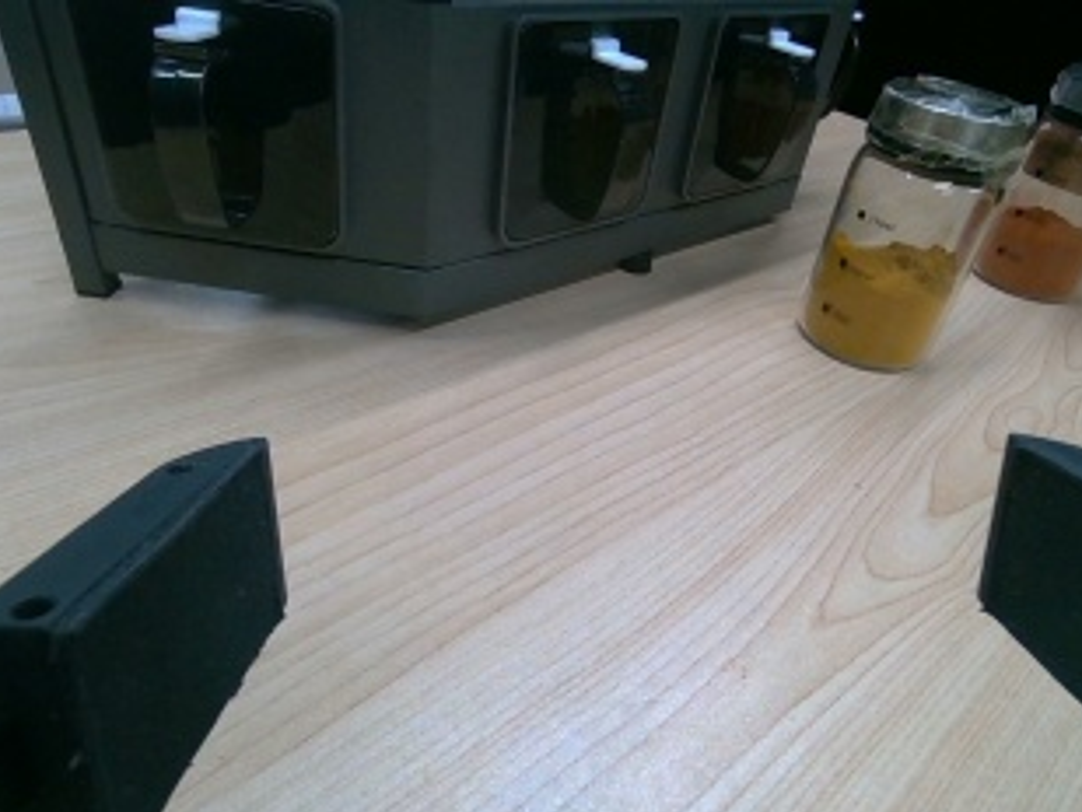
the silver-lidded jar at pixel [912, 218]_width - 0.054 m
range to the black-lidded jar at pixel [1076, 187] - 0.366 m
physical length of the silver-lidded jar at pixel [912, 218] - 0.111 m
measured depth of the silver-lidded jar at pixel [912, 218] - 0.290 m
